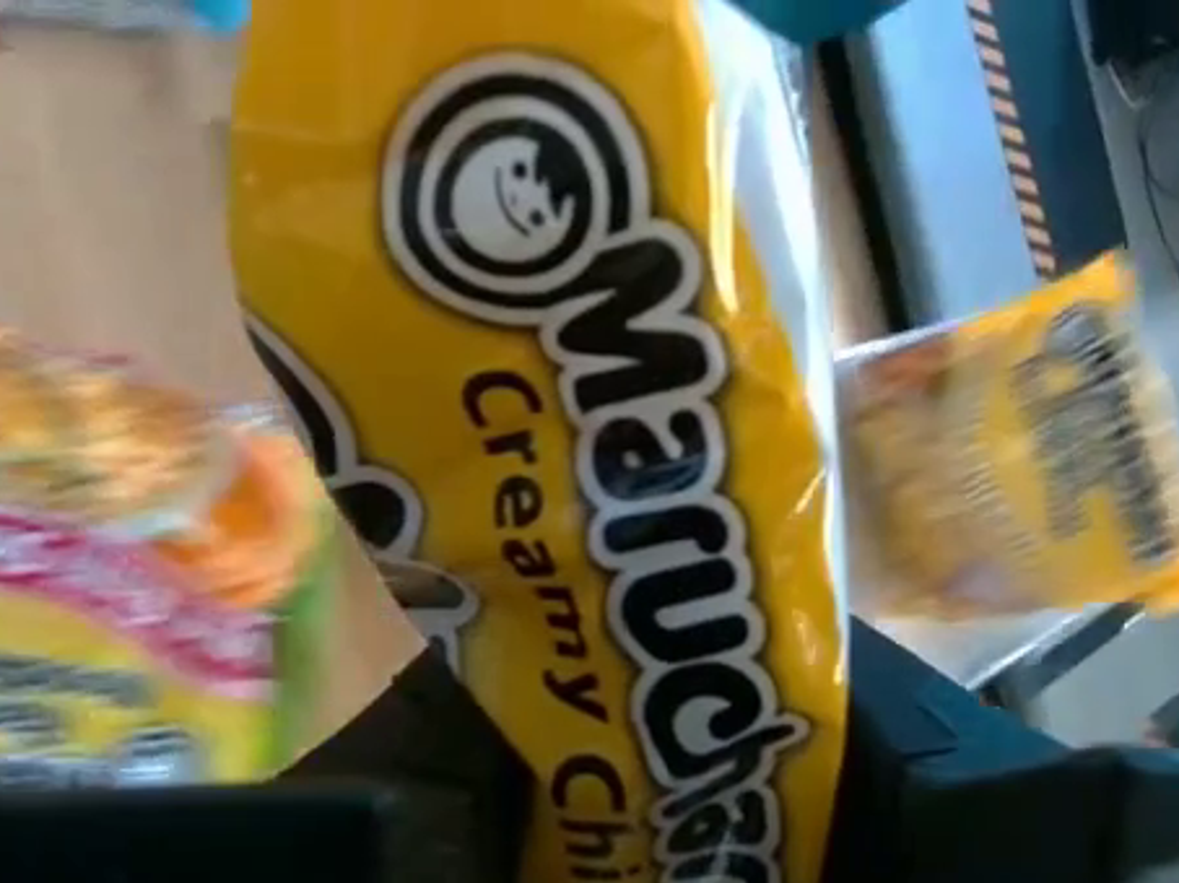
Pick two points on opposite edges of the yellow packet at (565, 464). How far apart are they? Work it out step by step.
True span ≈ 3.7 cm
Edge pixels: (328, 482), (833, 445)
Span in pixels = √((833 - 328)² + (482 - 445)²) = 506 px
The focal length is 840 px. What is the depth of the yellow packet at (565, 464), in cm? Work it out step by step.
Distance from the camera = focal length × true span / span in pixels = 840 × 3.7 / 506 = 6.1 cm
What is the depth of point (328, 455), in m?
0.061
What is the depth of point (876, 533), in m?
0.350
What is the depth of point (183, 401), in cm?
23.0
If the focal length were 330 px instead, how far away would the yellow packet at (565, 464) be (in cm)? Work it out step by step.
Distance from the camera = focal length × true span / span in pixels = 330 × 3.7 / 506 = 2.4 cm
